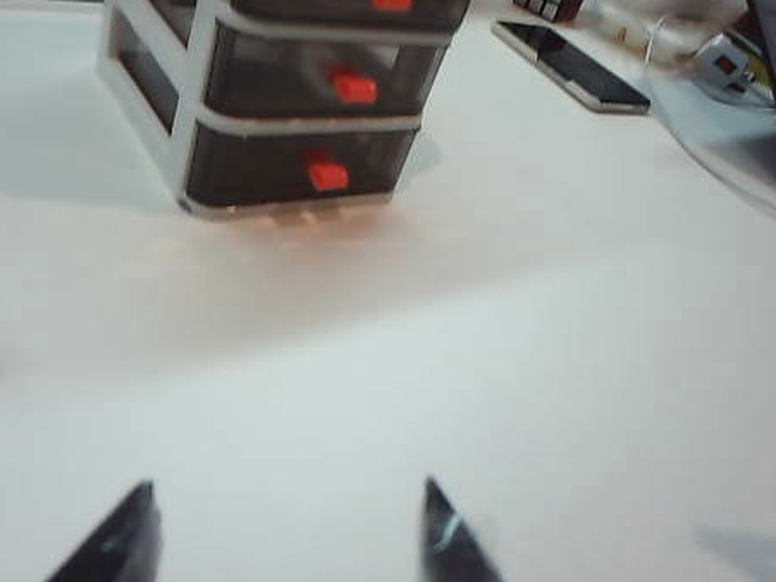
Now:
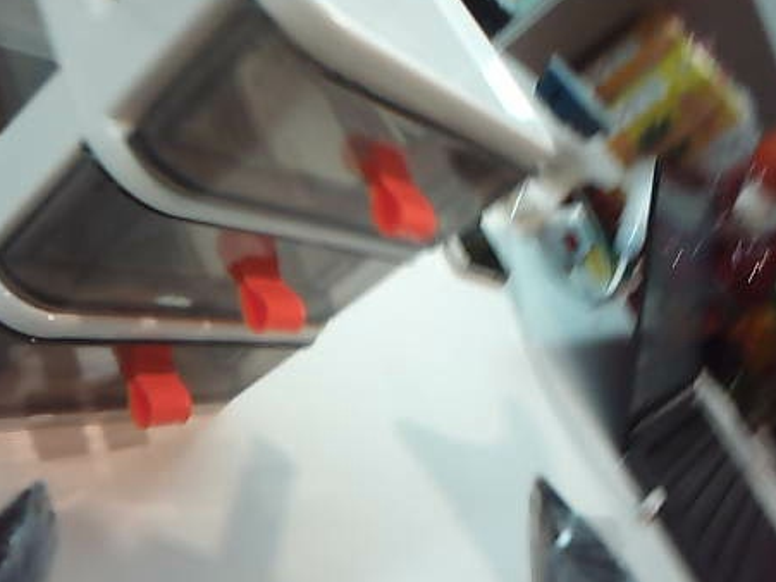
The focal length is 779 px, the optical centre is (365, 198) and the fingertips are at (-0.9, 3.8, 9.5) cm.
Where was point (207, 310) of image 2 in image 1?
[328, 111]
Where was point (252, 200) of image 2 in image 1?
[309, 17]
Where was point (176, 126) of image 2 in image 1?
out of view
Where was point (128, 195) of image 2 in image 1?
[245, 36]
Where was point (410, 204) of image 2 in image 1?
out of view
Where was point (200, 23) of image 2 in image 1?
out of view
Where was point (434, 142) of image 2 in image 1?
out of view
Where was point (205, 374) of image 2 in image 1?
[356, 164]
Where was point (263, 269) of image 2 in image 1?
[345, 71]
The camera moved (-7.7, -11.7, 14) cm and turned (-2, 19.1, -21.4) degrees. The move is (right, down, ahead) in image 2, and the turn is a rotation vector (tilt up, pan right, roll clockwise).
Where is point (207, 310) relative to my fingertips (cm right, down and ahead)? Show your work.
In image 1: (328, 111)
Lens distortion: small
With the camera's turn undone = (328, 111) rotated by (2, -19.1, 21.4) degrees = (103, 18)
Shift in y = 18 - 310 = -292 px
Pixels from centre = 18 - 198 = -180 px
Depth = (focal length · move down - pixels from centre · move ahead) / shift = (779 · (-11.7) - (-180) · 14) / (-292) = (-9114.3 - (-2520)) / (-292) = -6594.3 / (-292) = 22.6 cm
Right of the camera = (x - centre x) · depth / focal length = (207 - 365) · 22.6 / 779 = -4.6 cm
Down from the camera = (y - centre y) · depth / focal length = (310 - 198) · 22.6 / 779 = 3.2 cm
Offset = (right, down, depth) - fingertips = (-4.6, 3.2, 22.6) - (-0.9, 3.8, 9.5) = (-3.7, -0.6, 13.1) cm
Would the fingertips close on that exact spot? no
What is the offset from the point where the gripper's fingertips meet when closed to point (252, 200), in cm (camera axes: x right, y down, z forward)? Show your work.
In image 1: (309, 17)
Lens distortion: small
With the camera's turn undone = (309, 17) rotated by (2, -19.1, 21.4) degrees = (120, -84)
Shift in y = -84 - 200 = -284 px
Pixels from centre = -84 - 198 = -282 px
Depth = (focal length · move down - pixels from centre · move ahead) / shift = (779 · (-11.7) - (-282) · 14) / (-284) = (-9114.3 - (-3948)) / (-284) = -5166.3 / (-284) = 18.2 cm
Right of the camera = (x - centre x) · depth / focal length = (252 - 365) · 18.2 / 779 = -2.6 cm
Down from the camera = (y - centre y) · depth / focal length = (200 - 198) · 18.2 / 779 = 0.0 cm
Offset = (right, down, depth) - fingertips = (-2.6, 0.0, 18.2) - (-0.9, 3.8, 9.5) = (-1.7, -3.8, 8.7) cm
Would the fingertips close on that exact spot? no
